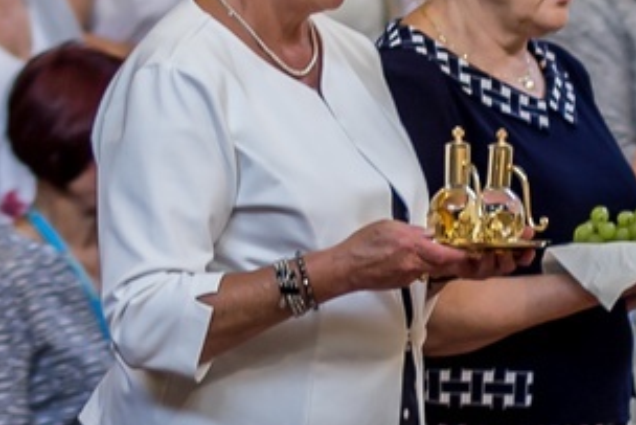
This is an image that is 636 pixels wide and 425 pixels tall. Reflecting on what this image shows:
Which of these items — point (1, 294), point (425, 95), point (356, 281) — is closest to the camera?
point (356, 281)

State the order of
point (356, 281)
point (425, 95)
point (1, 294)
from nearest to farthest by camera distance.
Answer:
point (356, 281) < point (425, 95) < point (1, 294)

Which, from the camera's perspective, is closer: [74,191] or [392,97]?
[392,97]

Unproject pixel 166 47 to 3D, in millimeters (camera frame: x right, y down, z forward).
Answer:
(-159, -174, 4051)

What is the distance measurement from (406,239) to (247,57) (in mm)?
419

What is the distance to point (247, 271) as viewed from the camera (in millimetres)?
3980

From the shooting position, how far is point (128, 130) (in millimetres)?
4005

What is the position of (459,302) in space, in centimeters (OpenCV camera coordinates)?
(16, 10, 435)

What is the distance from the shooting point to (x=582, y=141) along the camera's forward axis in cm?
472

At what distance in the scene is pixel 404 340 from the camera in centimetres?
421

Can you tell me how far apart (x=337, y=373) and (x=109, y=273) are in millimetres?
268

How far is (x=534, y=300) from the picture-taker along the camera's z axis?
169 inches

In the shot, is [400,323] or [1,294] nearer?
[400,323]

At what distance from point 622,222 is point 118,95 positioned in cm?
67

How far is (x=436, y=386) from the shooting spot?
14.9ft

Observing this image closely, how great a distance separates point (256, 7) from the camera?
4159mm

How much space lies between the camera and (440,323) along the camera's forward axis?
14.3 feet

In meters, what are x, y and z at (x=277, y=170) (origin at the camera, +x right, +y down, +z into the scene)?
(-0.04, -0.04, 4.02)

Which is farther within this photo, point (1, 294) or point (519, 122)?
point (1, 294)

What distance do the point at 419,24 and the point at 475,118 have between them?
19cm

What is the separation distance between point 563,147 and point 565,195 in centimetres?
10

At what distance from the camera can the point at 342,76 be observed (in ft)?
14.0

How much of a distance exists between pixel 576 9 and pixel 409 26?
2.10 meters
